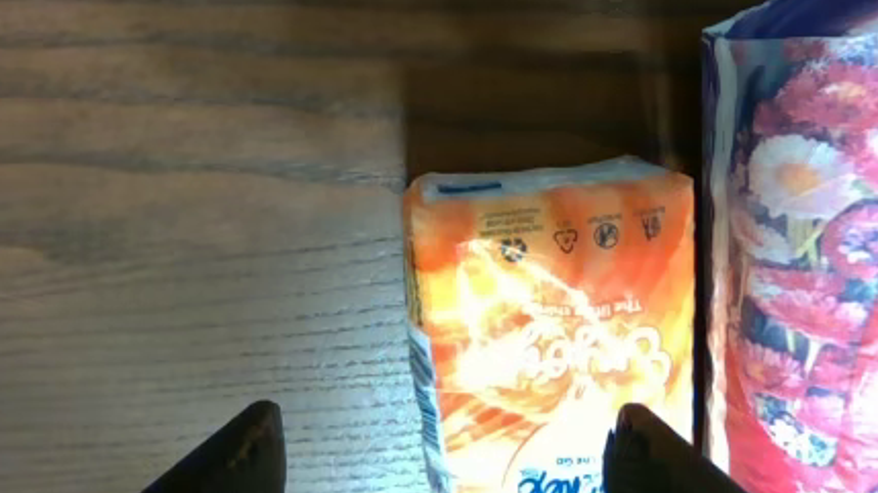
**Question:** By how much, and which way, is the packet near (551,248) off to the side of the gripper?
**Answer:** Right 2.0 cm.

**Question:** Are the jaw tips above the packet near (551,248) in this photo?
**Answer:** No.

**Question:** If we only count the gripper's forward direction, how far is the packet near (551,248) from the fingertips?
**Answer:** 3.1 cm.

